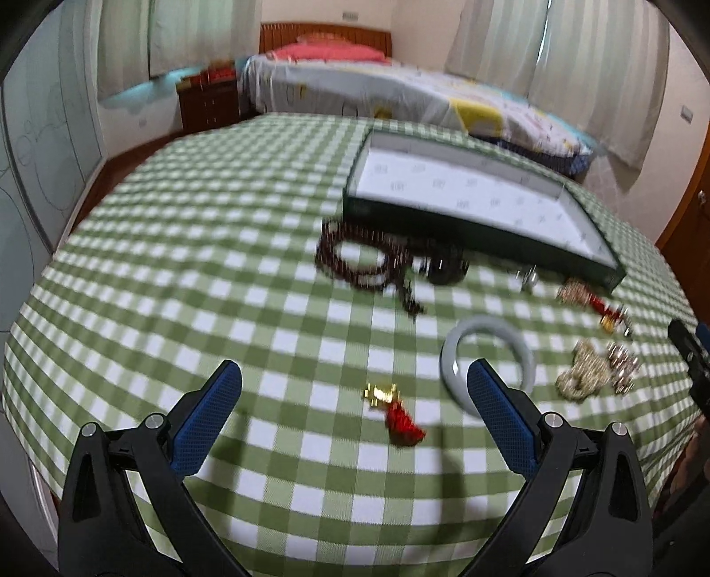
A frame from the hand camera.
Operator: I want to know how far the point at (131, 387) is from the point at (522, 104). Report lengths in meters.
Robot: 2.039 m
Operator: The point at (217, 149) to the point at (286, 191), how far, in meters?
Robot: 0.201 m
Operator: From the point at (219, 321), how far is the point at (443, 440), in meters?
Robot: 0.153 m
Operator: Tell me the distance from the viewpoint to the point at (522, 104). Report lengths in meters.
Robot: 1.213 m
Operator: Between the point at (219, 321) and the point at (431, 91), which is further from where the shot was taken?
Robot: the point at (431, 91)
